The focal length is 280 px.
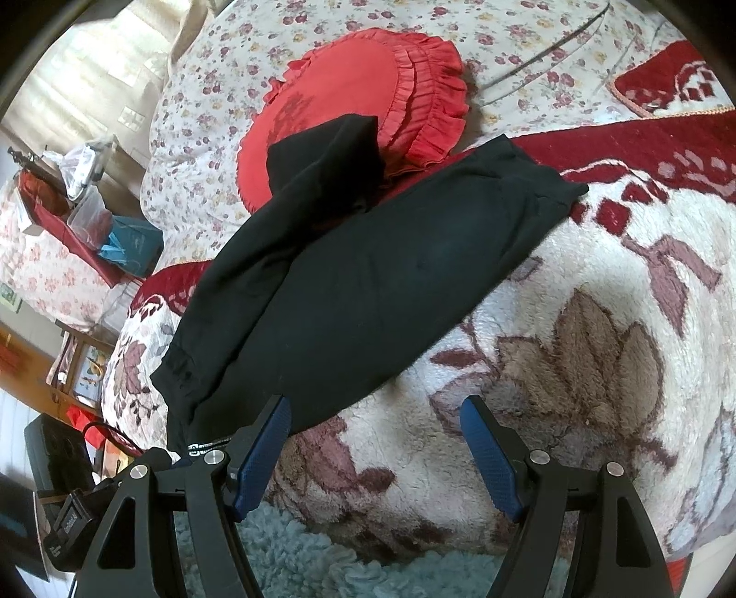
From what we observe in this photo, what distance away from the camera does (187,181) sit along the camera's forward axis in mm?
597

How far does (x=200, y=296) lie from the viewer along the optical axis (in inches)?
12.43

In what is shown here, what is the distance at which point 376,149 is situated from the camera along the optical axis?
0.236 meters

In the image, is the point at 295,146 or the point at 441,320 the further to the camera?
the point at 295,146

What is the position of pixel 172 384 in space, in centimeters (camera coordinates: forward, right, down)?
(30.8, -26.5, 7.8)

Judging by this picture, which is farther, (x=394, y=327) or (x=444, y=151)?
(x=444, y=151)

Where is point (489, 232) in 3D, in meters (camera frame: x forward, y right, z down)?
(0.168, 0.078, -0.062)

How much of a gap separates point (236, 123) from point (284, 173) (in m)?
0.438

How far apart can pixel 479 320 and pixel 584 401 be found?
3.06 inches

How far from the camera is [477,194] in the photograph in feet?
0.623

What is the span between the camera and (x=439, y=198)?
217mm

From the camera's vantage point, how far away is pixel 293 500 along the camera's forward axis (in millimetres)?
198

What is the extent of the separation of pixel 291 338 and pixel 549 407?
0.210m

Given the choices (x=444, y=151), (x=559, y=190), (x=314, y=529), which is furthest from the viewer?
(x=444, y=151)

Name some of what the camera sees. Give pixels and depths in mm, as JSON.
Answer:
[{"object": "blanket", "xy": [575, 368], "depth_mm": 116}]

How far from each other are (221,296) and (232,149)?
468mm

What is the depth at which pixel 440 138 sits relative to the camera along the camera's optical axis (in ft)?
0.937

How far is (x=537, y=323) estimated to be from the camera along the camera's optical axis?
0.137 meters
